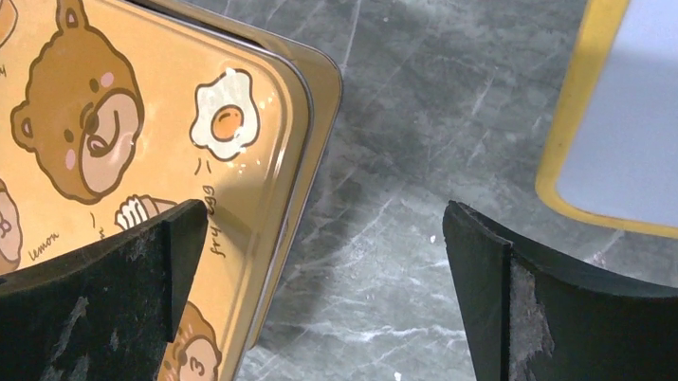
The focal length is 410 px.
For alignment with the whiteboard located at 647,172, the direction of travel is right.
